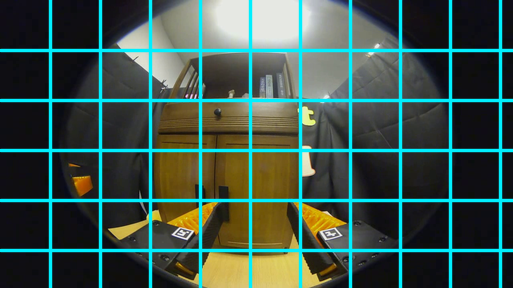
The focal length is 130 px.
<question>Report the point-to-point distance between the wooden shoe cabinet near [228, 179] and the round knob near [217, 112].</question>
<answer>About 26.4 cm.</answer>
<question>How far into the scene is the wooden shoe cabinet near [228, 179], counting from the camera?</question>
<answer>About 39.3 cm.</answer>
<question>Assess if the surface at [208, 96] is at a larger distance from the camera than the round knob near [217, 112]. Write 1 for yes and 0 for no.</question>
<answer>1</answer>
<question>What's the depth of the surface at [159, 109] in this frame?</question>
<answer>Roughly 103.5 cm from the viewpoint.</answer>
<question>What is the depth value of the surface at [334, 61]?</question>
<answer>123.6 cm.</answer>
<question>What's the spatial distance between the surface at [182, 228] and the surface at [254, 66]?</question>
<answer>Close to 88.7 cm.</answer>
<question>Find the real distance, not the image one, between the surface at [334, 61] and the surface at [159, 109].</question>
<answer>Roughly 239.3 cm in a straight line.</answer>
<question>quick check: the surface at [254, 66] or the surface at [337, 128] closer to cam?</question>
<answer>It's the surface at [254, 66].</answer>
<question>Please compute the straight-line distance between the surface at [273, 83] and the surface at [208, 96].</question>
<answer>Looks like 49.2 cm.</answer>
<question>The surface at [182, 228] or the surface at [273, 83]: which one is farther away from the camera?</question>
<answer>Looks like the surface at [273, 83].</answer>
